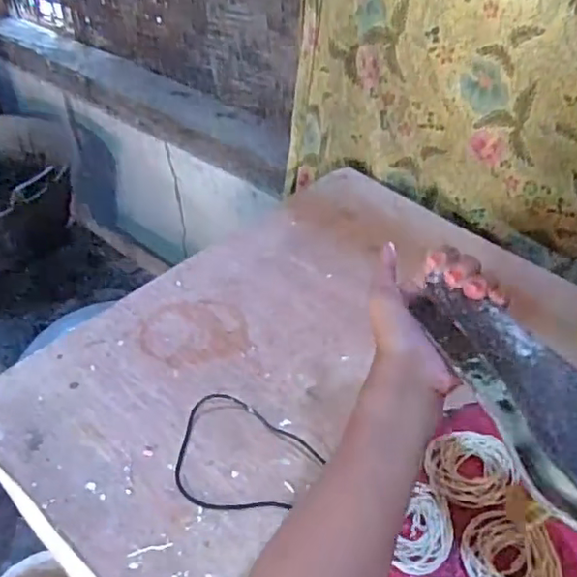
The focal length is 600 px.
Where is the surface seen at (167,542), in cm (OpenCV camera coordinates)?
(-11.4, 23.8, 52.8)

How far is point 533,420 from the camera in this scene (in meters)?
0.353

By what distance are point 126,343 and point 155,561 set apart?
276 millimetres

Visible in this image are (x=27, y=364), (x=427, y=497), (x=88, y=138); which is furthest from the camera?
(x=88, y=138)

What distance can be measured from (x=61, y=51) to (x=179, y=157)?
1.719 ft

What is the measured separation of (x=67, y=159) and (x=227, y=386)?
1233mm

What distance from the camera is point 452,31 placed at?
0.812m

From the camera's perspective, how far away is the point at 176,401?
0.645 metres

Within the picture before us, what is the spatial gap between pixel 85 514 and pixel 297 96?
0.765 metres

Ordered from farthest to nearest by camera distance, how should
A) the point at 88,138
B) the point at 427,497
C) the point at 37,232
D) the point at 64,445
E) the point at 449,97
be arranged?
the point at 88,138 → the point at 37,232 → the point at 449,97 → the point at 64,445 → the point at 427,497

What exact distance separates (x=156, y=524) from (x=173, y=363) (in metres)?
0.197

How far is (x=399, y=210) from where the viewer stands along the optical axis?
89.6 centimetres

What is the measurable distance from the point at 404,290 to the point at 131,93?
4.090ft

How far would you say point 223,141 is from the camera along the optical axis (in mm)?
1297

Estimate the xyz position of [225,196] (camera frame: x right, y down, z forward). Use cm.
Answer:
(-13.9, -19.1, 131.4)

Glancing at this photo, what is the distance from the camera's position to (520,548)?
0.444m

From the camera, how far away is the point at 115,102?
1.535 meters

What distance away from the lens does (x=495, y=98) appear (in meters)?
0.822

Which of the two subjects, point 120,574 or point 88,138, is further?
point 88,138

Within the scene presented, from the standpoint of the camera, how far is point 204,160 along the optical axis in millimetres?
1302

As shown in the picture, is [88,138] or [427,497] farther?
[88,138]

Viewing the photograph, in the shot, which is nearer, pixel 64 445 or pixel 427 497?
pixel 427 497

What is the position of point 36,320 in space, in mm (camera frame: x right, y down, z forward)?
(-542, 74, 1264)
